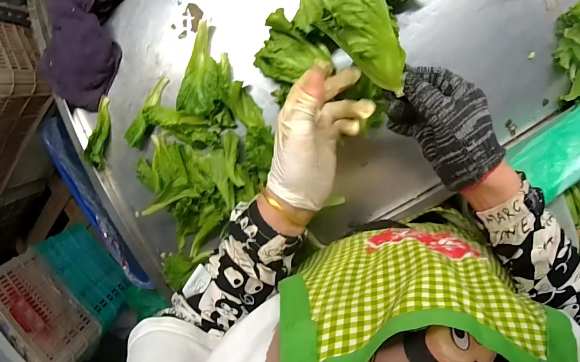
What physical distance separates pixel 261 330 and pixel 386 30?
0.270m

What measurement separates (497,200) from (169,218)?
43.0 centimetres

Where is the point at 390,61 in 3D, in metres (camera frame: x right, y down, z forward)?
(0.087, -0.106, 0.287)

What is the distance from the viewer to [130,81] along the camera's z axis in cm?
47.3

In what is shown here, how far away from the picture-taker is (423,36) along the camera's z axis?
0.410 meters

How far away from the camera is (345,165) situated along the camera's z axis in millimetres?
459

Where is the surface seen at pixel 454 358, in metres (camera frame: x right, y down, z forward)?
(0.103, 0.120, 0.191)

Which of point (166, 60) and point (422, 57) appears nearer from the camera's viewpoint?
point (422, 57)

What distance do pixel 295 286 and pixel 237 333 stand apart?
0.213ft

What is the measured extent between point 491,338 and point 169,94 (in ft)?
1.550

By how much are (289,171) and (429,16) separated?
0.296 m

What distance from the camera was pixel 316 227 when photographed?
487 mm

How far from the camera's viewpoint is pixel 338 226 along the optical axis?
0.482 m

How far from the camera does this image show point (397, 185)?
1.508 feet

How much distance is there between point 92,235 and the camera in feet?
4.497

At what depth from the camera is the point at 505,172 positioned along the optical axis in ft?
0.873

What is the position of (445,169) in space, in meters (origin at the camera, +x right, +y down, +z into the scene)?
(0.141, -0.010, 0.296)

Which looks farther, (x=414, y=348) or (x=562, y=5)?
(x=562, y=5)

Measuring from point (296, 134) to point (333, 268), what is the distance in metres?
0.123

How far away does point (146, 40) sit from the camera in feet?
1.503
